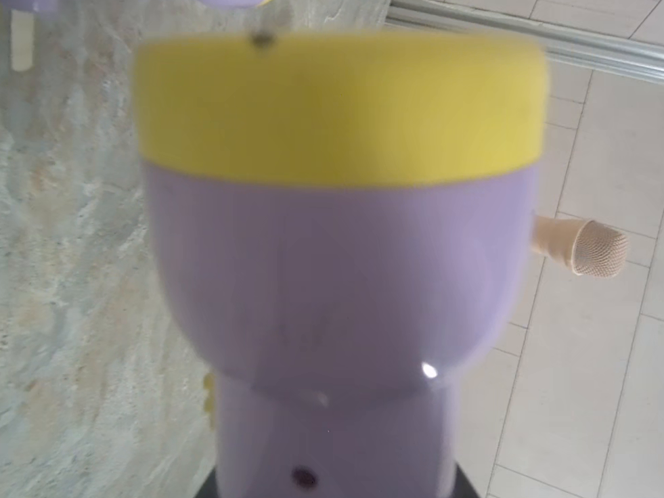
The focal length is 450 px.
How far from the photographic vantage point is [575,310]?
61.3 cm

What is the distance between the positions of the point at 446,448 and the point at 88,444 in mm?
209

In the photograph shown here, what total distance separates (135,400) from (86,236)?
11.2 cm

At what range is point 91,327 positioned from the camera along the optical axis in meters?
0.200

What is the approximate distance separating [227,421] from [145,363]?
0.657 feet

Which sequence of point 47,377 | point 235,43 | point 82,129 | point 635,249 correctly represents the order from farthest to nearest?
point 635,249, point 47,377, point 82,129, point 235,43

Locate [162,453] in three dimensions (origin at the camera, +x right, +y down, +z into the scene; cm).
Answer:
(-11.0, 12.2, 30.8)

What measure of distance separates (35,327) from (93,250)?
33mm

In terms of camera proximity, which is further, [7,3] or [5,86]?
[5,86]

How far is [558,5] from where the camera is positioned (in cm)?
56.6

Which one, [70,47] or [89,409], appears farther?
[89,409]

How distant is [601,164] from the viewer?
61.2 centimetres

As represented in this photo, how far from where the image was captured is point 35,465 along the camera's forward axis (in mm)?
195

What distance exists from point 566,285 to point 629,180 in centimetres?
15.9

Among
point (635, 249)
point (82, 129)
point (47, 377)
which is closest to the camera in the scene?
point (82, 129)

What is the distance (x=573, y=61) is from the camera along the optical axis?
24.31 inches

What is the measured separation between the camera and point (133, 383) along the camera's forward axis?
0.249 meters

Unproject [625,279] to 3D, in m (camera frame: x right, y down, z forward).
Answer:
(0.390, 0.037, 0.604)

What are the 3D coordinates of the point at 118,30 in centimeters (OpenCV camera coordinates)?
(-7.8, -7.5, 16.1)

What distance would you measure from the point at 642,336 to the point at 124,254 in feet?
2.107

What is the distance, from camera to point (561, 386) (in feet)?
2.013

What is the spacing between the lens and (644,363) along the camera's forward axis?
0.598 metres

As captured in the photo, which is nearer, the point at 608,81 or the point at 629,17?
the point at 629,17
